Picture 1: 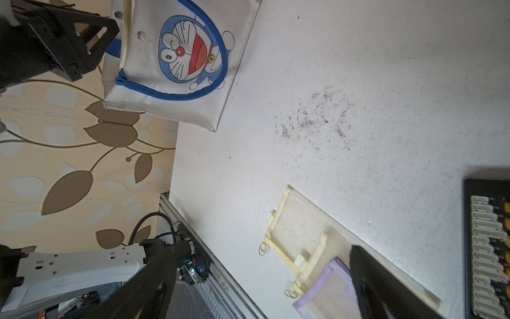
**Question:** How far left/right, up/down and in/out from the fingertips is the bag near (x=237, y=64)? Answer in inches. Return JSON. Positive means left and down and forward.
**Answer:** {"left_in": 2.3, "down_in": -3.2, "forward_in": 16.9}

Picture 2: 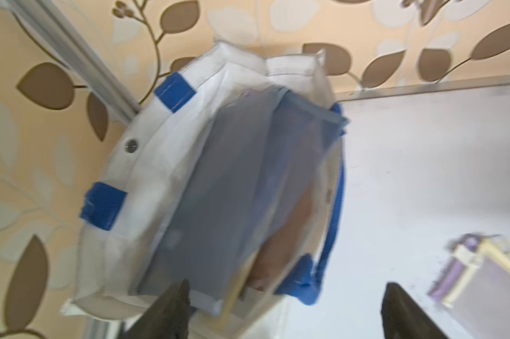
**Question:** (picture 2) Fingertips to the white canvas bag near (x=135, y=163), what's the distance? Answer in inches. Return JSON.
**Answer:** {"estimate_in": 10.5}

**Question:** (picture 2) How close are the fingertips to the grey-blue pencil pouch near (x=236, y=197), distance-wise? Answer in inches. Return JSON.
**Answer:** {"estimate_in": 7.6}

